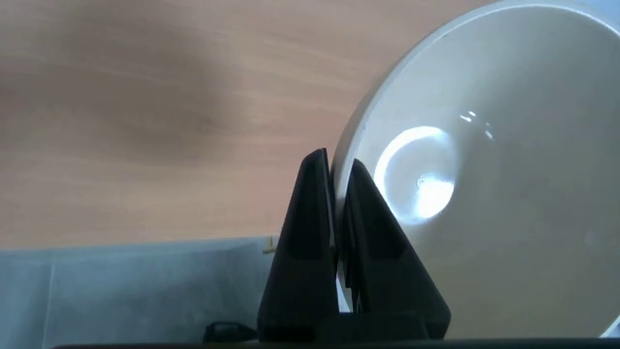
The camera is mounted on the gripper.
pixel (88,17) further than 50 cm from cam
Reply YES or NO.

NO

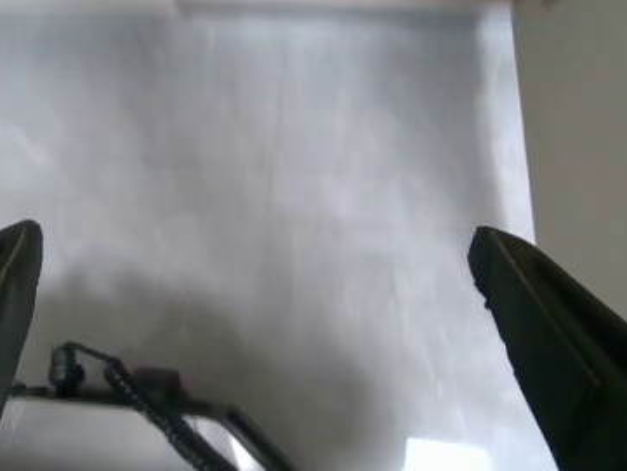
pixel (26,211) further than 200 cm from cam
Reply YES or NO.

NO

